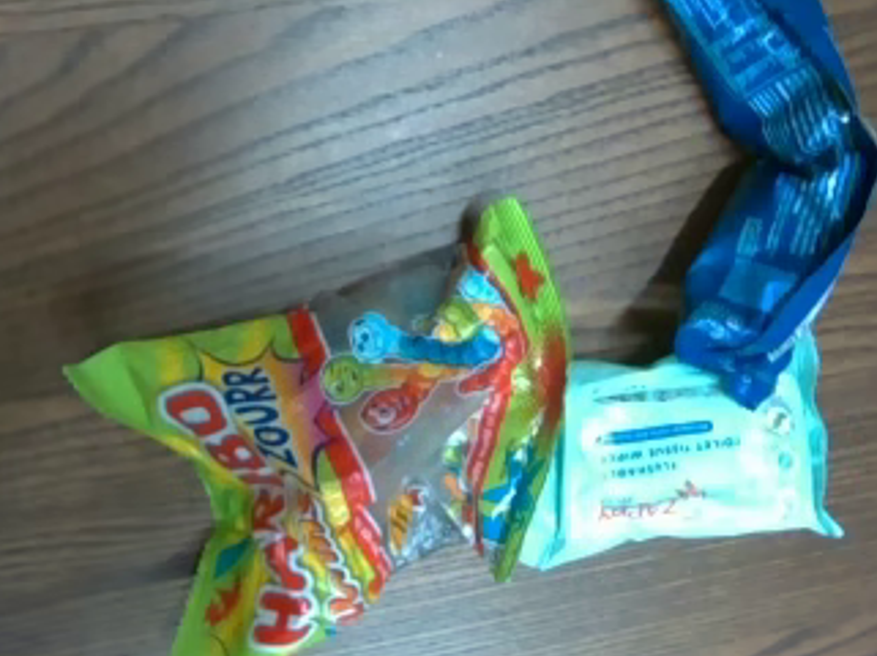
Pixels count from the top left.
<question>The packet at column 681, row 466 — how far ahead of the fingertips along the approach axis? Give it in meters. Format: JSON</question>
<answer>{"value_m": 0.20}</answer>
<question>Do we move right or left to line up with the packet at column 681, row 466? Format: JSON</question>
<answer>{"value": "right"}</answer>
